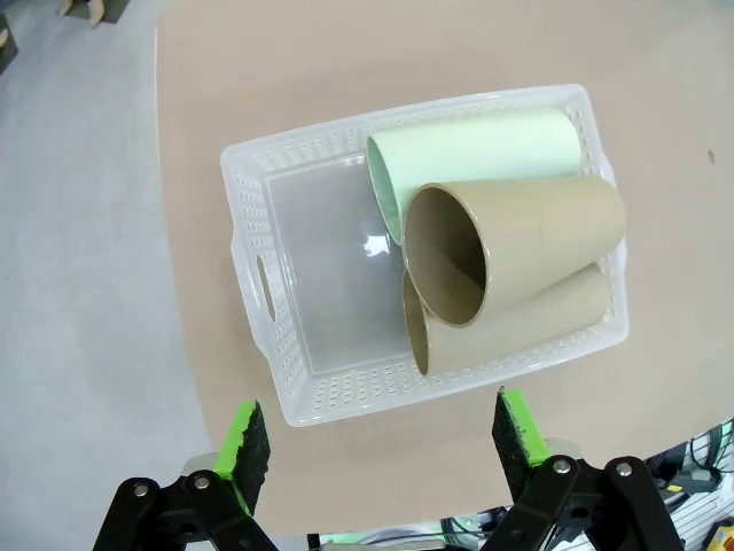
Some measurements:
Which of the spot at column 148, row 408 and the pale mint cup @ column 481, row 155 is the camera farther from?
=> the spot at column 148, row 408
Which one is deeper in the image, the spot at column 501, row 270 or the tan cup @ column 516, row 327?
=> The tan cup @ column 516, row 327.
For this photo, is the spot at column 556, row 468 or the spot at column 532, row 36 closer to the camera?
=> The spot at column 556, row 468, I think.
